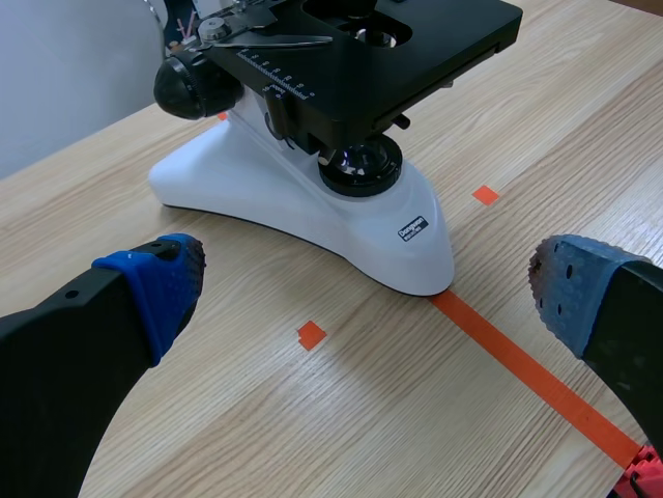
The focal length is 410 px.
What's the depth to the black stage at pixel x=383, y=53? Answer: around 21.0 cm
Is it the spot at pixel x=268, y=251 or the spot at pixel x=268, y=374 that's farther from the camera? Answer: the spot at pixel x=268, y=251
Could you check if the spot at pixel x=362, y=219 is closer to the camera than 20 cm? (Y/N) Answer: N
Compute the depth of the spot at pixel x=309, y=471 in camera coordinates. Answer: around 26.8 cm
